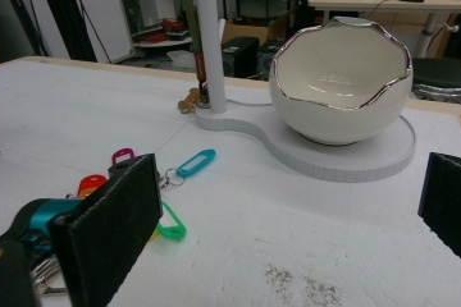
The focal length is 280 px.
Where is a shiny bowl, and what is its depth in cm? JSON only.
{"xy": [342, 70], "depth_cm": 30.6}
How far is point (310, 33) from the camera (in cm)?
29.4
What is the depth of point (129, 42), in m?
2.308
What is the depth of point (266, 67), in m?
1.734
